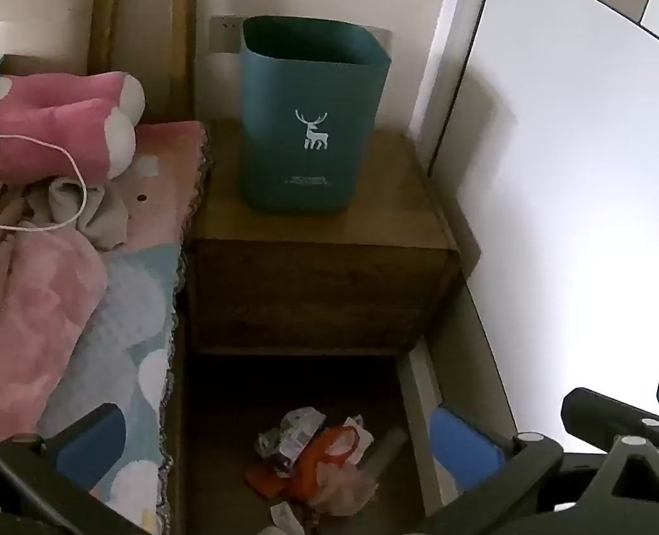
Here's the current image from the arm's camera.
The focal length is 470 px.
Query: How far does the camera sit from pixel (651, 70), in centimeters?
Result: about 45.7 cm
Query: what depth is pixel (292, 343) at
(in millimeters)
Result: about 1002 mm
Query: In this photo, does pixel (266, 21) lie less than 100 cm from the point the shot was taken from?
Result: yep
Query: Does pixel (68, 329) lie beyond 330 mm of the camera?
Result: yep
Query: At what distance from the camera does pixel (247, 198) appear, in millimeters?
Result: about 815 mm
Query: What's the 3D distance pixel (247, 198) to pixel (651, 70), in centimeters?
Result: about 66.4 cm
